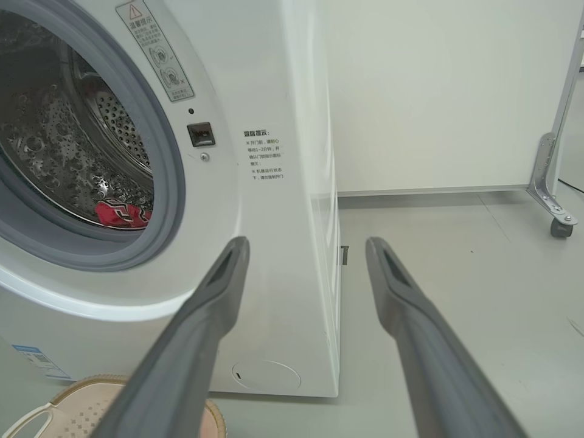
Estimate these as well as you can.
Between the steel drum and the spot at (200, 117), which is nearer the lens? Not visible? Then just say 'NOT_FOUND'.
=> The spot at (200, 117)
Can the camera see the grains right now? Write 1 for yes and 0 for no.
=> 0
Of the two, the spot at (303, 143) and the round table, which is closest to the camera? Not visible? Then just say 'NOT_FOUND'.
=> NOT_FOUND
Can you tell me whether the spot at (490, 120) or the spot at (415, 224) is closer to the camera?
=> The spot at (490, 120)
What distance is the spot at (460, 176) from the camera at? A rough figure will do.
=> Approx. 87 centimeters
